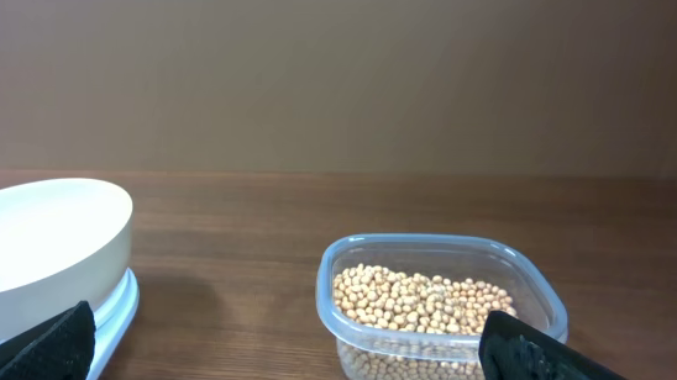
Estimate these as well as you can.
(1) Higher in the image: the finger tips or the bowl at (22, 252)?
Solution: the bowl at (22, 252)
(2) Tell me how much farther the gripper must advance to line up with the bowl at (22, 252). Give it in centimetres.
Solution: 23.0
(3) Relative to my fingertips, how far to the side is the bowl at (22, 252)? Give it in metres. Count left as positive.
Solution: +0.245
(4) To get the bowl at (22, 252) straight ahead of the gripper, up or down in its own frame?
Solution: down
